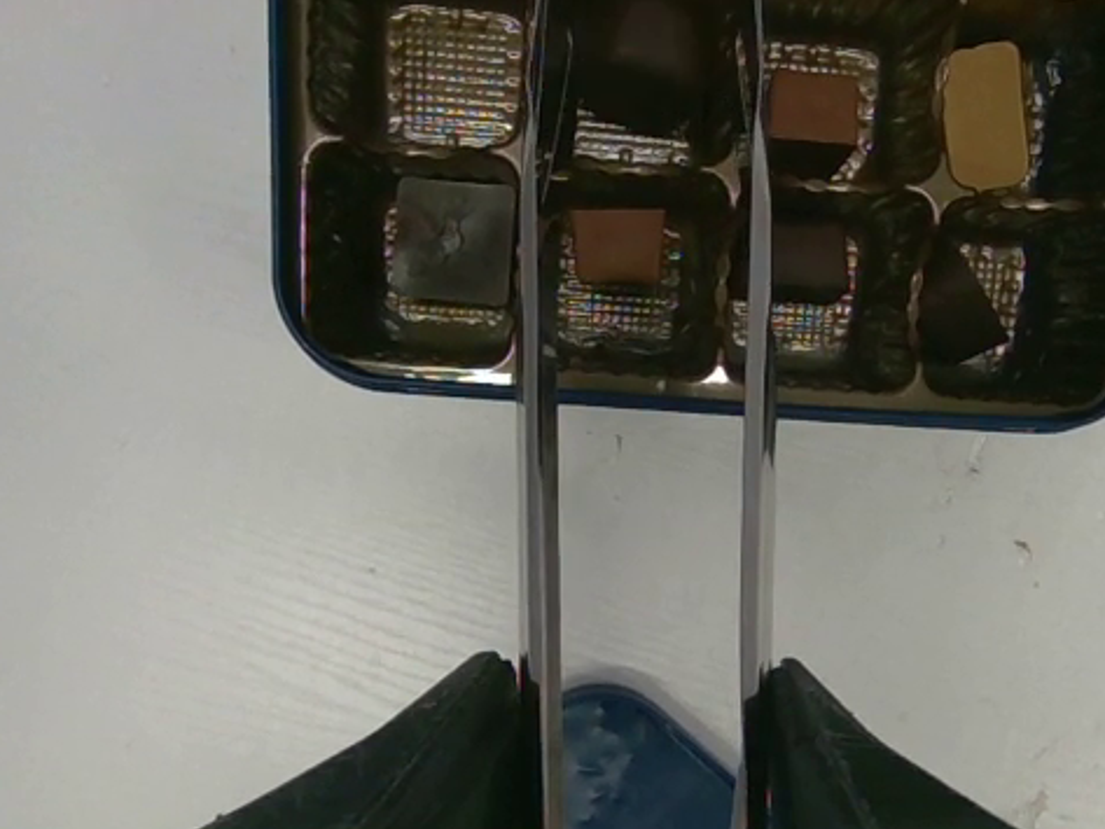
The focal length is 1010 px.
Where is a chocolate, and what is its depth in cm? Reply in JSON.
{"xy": [456, 218], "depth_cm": 22.2}
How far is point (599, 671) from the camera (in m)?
0.281
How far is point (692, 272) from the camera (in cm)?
22.4
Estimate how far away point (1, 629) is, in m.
0.268
